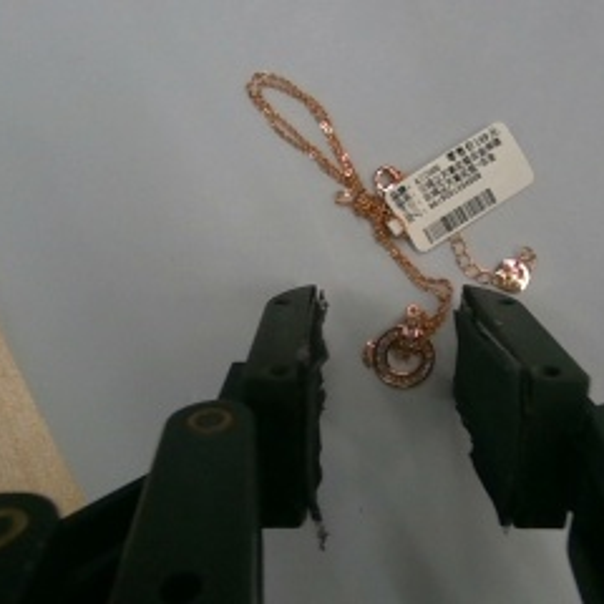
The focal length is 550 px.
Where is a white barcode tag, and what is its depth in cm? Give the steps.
Position in the image: (479, 172)
Edges: (403, 223), (519, 149)
Size in pixels = √((519 − 403)² + (223 − 149)²) = 138 px
Physical size ≈ 3.0 cm
Depth = focal length × physical size / size in pixels = 550 × 3.0 / 138 = 12.0 cm
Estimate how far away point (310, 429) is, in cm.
7.5
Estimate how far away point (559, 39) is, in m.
0.120
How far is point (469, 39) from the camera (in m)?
0.120
